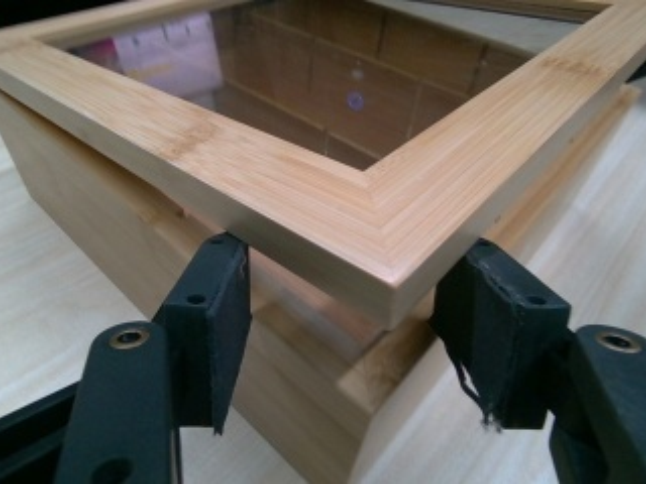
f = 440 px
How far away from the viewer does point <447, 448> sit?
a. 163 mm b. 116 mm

a

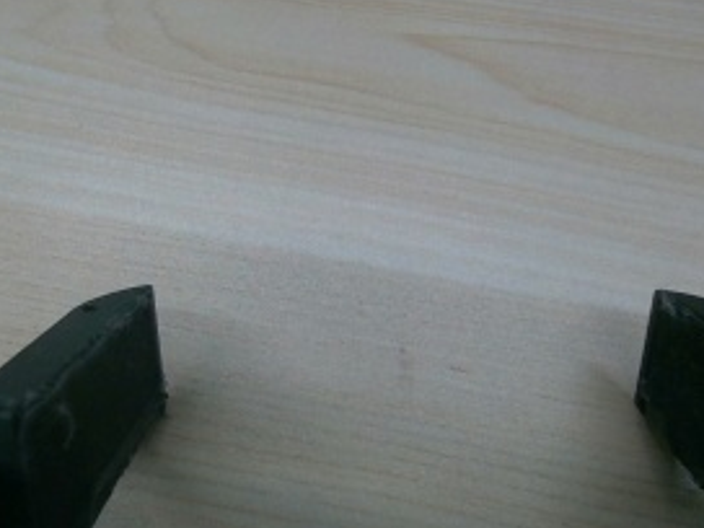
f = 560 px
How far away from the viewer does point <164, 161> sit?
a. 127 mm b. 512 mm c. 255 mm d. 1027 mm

a

